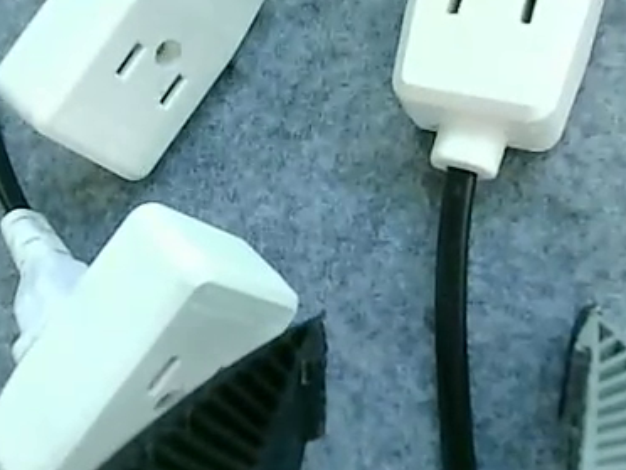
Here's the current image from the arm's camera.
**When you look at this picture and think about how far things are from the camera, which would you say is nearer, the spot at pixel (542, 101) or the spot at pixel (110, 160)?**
spot at pixel (542, 101)

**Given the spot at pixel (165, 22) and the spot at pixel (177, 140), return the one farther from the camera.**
spot at pixel (177, 140)

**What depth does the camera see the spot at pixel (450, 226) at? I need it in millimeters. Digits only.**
145

